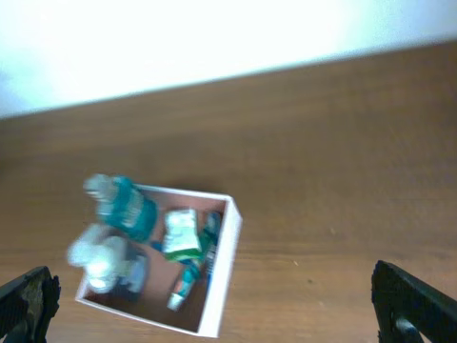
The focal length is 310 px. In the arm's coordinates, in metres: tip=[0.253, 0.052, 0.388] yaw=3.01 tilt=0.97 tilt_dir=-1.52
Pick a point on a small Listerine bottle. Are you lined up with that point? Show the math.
Small Listerine bottle: at (127, 211)
Where the gripper would land if lowered vertically: (277, 331)
Offset right in the image ≈ -0.205 m
Offset up in the image ≈ 0.164 m
Image right, in the arm's axes = (cos(yaw), sin(yaw)) = (cos(3.01), sin(3.01)) = (-0.991, 0.131)
Image up, in the arm's axes = (-sin(yaw), cos(yaw)) = (-0.131, -0.991)
Move = offset right × image right + offset up × image up = -0.205 × (-0.991, 0.131) + 0.164 × (-0.131, -0.991) = (0.182, -0.189) m
New position = tip + move = (0.253, 0.052) + (0.182, -0.189) = (0.435, -0.137) m
Length of the move = √(0.182² + (-0.189)²) = 0.262 m
Lined up (within 0.02 m)? 0.262 ≥ 0.02, so no
